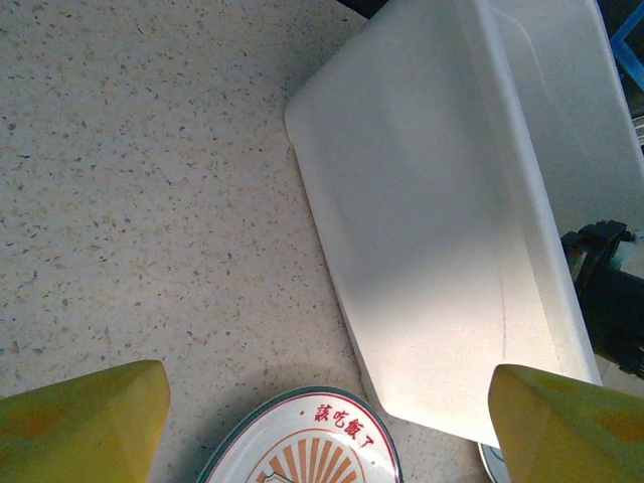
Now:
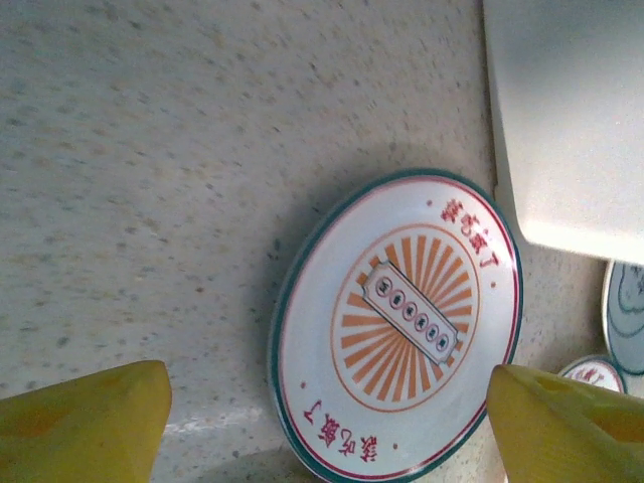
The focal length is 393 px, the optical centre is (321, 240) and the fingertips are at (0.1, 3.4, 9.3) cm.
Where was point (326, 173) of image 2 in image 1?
[210, 413]
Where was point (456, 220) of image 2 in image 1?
[329, 418]
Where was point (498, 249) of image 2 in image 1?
[370, 431]
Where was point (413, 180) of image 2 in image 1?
[285, 402]
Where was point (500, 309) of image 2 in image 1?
[384, 480]
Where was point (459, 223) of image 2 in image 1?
[332, 420]
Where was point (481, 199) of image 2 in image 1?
[347, 399]
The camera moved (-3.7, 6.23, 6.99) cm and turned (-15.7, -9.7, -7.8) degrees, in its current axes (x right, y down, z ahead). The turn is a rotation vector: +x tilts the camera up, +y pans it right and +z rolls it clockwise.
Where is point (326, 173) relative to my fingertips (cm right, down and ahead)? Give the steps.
Match in image 1: (210, 413)
Lens distortion: small
Without the rotation = (210, 413) rotated by (15.7, 9.7, 7.8) degrees = (272, 282)
Disparity in y = 282 − 173 = 109 px
Pixels from centre = 282 − 240 = 42 px
Depth = (focal length × move down − pixels from centre × move ahead) / disparity = (393 × 6.23 − 42 × 6.99) / 109 = (2448.39 − 293.58) / 109 = 2154.81 / 109 = 19.8 cm
Right of the camera = (x − centre x) × depth / focal length = (326 − 321) × 19.8 / 393 = 0.3 cm
Down from the camera = (y − centre y) × depth / focal length = (173 − 240) × 19.8 / 393 = -3.4 cm
From the fingertips = (right, down, depth) − fingertips = (0.3, -3.4, 19.8) − (0.1, 3.4, 9.3) = (0.2, -6.8, 10.5) cm
If I closed now, would that point be between the fingertips? no
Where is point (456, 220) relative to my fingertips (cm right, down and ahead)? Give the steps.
Match in image 1: (329, 418)
Lens distortion: small
Without the rotation = (329, 418) rotated by (15.7, 9.7, 7.8) degrees = (378, 305)
Disparity in y = 305 − 220 = 85 px
Pixels from centre = 305 − 240 = 65 px
Depth = (focal length × move down − pixels from centre × move ahead) / disparity = (393 × 6.23 − 65 × 6.99) / 85 = (2448.39 − 454.35) / 85 = 1994.04 / 85 = 23.5 cm
Right of the camera = (x − centre x) × depth / focal length = (456 − 321) × 23.5 / 393 = 8.1 cm
Down from the camera = (y − centre y) × depth / focal length = (220 − 240) × 23.5 / 393 = -1.2 cm
From the fingertips = (right, down, depth) − fingertips = (8.1, -1.2, 23.5) − (0.1, 3.4, 9.3) = (8.0, -4.6, 14.2) cm
If I closed now, would that point be between the fingertips? no
